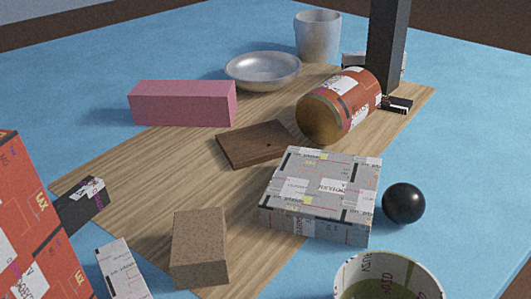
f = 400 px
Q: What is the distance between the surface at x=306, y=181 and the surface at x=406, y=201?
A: 10.1 cm.
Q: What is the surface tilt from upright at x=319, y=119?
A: 0 degrees.
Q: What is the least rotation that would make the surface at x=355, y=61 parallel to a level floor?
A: 89 degrees.
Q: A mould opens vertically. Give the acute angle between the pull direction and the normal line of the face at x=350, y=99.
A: 48 degrees.
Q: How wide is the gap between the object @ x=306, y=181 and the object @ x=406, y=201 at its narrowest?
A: 0.6 cm.
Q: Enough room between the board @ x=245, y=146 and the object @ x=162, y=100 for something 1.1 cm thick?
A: Yes.
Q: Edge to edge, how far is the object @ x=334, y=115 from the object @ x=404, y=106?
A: 2.4 cm.
